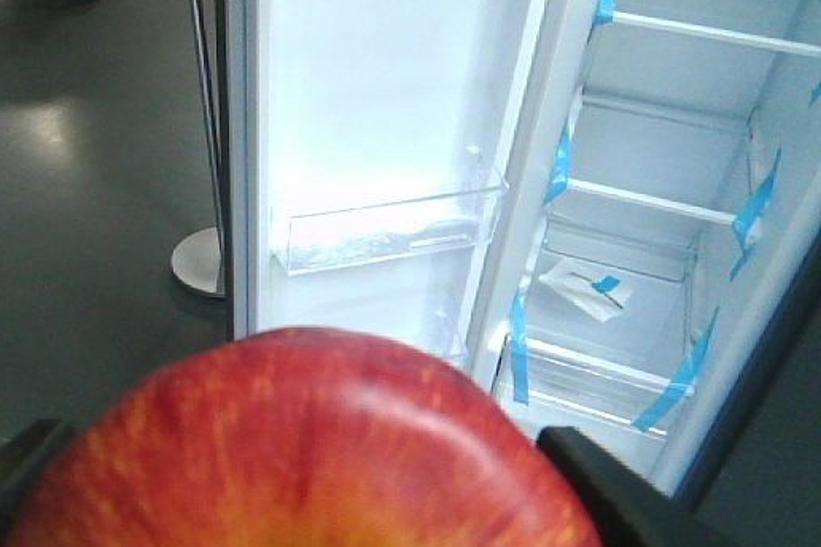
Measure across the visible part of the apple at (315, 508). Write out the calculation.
True span ≈ 6.4 cm
Edge pixels: (18, 508), (583, 508)
Span in pixels = 583 - 18 = 565 px
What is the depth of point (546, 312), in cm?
139.4
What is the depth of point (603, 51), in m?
1.377
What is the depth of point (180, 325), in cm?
183.0
